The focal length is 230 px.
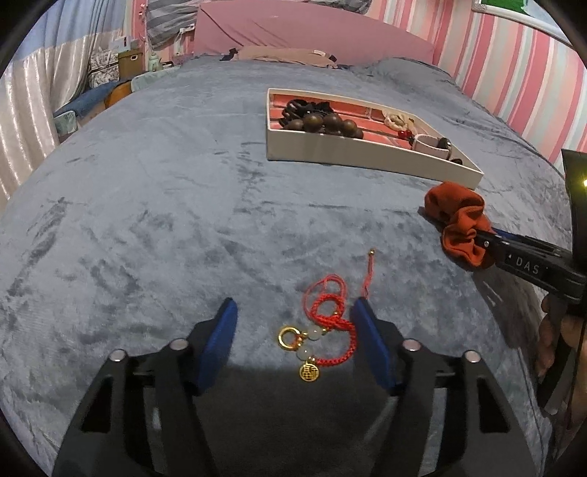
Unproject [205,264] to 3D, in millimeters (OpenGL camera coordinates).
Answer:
(-56, -15, -133)

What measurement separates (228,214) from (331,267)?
3.33 inches

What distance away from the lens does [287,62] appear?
42.70 inches

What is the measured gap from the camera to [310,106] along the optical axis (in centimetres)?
25.9

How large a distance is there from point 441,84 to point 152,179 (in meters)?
1.761

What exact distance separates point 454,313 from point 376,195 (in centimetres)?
13.1

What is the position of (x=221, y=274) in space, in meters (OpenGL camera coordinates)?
(-0.044, -0.020, -0.131)

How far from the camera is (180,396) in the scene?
4.7 cm

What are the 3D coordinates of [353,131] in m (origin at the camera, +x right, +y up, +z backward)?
(0.059, 0.112, -0.206)

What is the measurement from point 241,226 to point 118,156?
214 mm

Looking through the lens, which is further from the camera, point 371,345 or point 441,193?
point 441,193

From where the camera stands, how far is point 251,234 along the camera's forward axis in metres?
0.154

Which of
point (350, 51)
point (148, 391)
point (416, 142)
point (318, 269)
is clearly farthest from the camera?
point (350, 51)

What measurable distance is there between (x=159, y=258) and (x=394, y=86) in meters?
1.433

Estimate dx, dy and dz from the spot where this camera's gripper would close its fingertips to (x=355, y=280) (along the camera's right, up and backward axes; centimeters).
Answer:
(3.9, 0.9, -1.0)

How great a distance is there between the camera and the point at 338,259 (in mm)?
150

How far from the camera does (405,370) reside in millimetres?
62

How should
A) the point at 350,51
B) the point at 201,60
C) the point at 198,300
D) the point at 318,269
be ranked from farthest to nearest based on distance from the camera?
the point at 350,51
the point at 201,60
the point at 318,269
the point at 198,300

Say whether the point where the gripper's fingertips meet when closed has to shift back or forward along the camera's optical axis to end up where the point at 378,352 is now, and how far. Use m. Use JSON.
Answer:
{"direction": "back", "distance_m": 0.055}

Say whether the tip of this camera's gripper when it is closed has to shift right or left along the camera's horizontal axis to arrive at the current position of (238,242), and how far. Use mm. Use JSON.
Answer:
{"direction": "left", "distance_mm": 37}

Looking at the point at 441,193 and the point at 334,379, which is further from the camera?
the point at 441,193

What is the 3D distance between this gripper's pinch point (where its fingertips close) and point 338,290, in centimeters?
2.8

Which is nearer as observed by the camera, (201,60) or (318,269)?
(318,269)

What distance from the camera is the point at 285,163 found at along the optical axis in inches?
8.76

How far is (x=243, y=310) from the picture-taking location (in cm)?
11.8

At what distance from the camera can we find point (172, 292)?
11.7 centimetres

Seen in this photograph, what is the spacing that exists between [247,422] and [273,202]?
153 mm
